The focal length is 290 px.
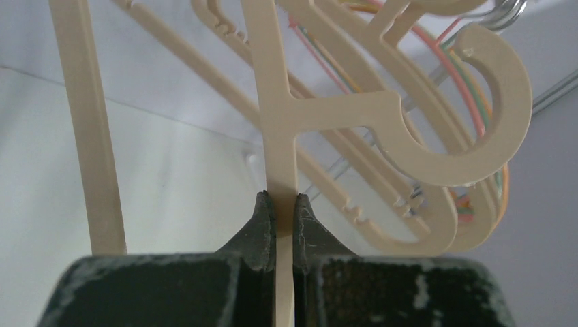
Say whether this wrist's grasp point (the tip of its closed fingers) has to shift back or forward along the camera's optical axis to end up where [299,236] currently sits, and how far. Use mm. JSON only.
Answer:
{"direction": "back", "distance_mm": 59}

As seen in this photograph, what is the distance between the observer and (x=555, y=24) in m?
0.619

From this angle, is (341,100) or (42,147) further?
(42,147)

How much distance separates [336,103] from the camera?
0.450ft

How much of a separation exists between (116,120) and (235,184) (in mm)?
282

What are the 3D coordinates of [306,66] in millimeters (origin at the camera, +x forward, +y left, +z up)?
(625, -34, 210)

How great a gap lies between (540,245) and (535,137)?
0.925 feet

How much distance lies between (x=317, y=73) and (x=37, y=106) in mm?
548

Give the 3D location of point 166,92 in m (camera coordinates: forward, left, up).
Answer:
(0.629, 0.267, 0.155)

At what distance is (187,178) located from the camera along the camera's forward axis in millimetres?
609

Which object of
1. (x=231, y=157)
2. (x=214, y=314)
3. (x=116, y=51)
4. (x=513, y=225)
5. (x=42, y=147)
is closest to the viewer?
(x=214, y=314)

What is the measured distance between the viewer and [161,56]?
1.851ft

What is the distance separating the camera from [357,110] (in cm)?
13.8

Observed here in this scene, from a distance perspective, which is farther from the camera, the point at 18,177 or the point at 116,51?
the point at 116,51

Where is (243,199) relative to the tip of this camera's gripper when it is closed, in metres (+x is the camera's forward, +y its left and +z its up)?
(0.504, 0.103, -0.061)

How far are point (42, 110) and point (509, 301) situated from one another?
1.127 metres

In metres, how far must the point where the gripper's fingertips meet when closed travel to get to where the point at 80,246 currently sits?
0.441

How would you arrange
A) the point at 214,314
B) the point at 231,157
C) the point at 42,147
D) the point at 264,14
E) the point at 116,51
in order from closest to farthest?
the point at 214,314 < the point at 264,14 < the point at 42,147 < the point at 116,51 < the point at 231,157

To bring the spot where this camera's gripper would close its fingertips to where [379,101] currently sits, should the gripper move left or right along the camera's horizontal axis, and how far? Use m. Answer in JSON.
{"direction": "right", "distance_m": 0.043}

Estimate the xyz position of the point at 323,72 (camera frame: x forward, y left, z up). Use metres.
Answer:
(0.645, -0.073, 0.203)

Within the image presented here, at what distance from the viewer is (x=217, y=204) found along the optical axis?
60.9 centimetres

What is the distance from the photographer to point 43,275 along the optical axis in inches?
15.58

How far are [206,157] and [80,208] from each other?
26.5 cm

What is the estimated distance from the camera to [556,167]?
0.724m

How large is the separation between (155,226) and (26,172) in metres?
0.213

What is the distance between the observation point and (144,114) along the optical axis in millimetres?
654
